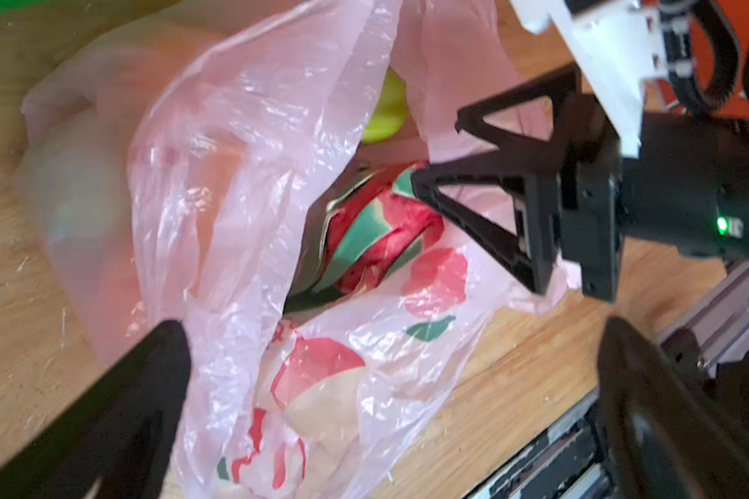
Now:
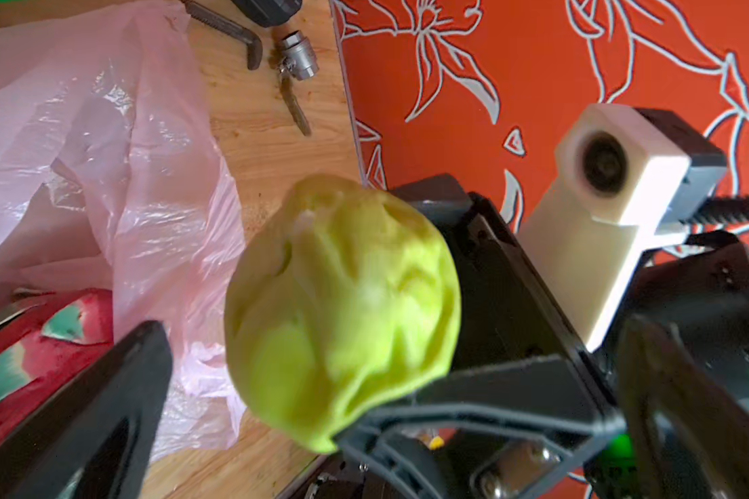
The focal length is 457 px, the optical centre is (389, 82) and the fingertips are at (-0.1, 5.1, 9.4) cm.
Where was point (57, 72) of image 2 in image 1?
out of view
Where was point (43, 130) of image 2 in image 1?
[380, 22]
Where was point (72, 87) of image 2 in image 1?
out of view
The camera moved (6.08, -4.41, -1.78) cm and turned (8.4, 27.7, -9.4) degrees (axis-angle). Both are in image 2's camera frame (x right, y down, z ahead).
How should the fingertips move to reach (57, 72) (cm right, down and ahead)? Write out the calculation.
In image 1: out of view, so can't triangulate
Depth ≈ 26.5 cm
Right of the camera ≈ -19.4 cm
Down from the camera ≈ -0.5 cm
From the fingertips = (right, down, depth) - fingertips = (-19.4, -0.5, 26.5) - (-0.1, 5.1, 9.4) = (-19.3, -5.6, 17.1) cm
Is that point where the fingertips would close? no
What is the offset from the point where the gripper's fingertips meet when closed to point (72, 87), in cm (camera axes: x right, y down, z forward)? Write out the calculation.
In image 1: out of view, so can't triangulate
Depth ≈ 27.0 cm
Right of the camera = (x - centre x) * depth / focal length = (72 - 389) * 27.0 / 457 = -18.7 cm
Down from the camera = (y - centre y) * depth / focal length = (87 - 82) * 27.0 / 457 = 0.3 cm
From the fingertips = (right, down, depth) - fingertips = (-18.7, 0.3, 27.0) - (-0.1, 5.1, 9.4) = (-18.6, -4.8, 17.6) cm
Is that point where the fingertips would close? no
